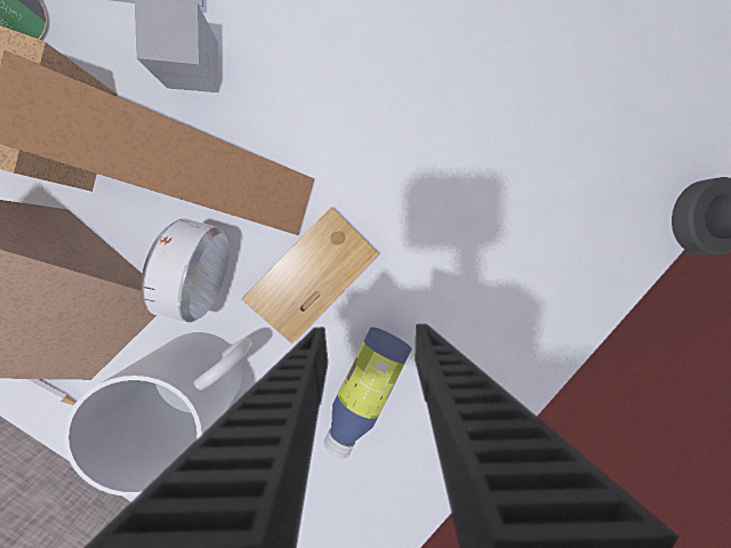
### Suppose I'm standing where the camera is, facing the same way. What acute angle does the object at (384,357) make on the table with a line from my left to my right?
Approximately 64 deg

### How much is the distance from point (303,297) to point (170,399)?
Approximately 17.0 cm

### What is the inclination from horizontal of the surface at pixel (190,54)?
Approximately 0 deg

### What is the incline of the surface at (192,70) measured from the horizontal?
Approximately 90 deg

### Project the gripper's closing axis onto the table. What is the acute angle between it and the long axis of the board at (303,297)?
Approximately 44 deg

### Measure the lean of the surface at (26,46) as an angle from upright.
Approximately 90 deg

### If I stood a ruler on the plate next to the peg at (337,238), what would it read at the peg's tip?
Approximately 0.7 cm

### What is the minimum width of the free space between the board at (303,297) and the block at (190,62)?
Approximately 15.2 cm

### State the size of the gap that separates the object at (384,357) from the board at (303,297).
Approximately 4.6 cm

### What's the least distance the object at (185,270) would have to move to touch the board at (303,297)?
Approximately 2.3 cm

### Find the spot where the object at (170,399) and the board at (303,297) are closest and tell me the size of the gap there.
Approximately 2.5 cm

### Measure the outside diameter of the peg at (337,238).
Approximately 1.3 cm

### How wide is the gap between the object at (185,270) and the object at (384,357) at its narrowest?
Approximately 14.7 cm

